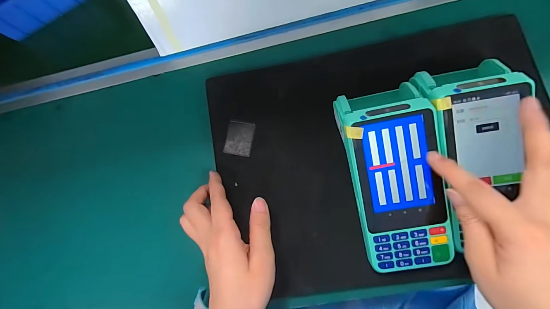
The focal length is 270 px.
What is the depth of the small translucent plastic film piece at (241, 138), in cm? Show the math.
Opposite edges: (242, 121), (235, 155)
True size ≈ 3.9 cm
Size in the image = √((242 − 235)² + (155 − 121)²) = 35 px
Distance from the camera = focal length × true size ÷ size in the image = 270 × 3.9 ÷ 35 = 30.1 cm
